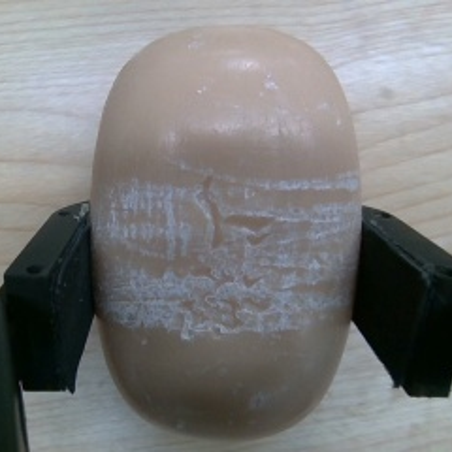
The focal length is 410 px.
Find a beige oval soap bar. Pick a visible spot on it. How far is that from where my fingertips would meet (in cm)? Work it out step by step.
Where the fingertips would meet: pixel (212, 253), depth: about 11.4 cm
Beige oval soap bar: pixel (225, 191), depth: about 6.8 cm
Forward = object depth - fingertip depth = 6.8 - 11.4 = -4.6 cm
Right of the fingertips: about -0.2 cm
Down from the fingertips: about -1.3 cm
Distance = sqrt(forward^2 + right^2 + down^2) = sqrt((-4.6)^2 + (-0.2)^2 + (-1.3)^2) = 4.8 cm
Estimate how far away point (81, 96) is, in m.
0.11
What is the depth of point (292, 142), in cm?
6.8
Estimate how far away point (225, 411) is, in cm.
7.5
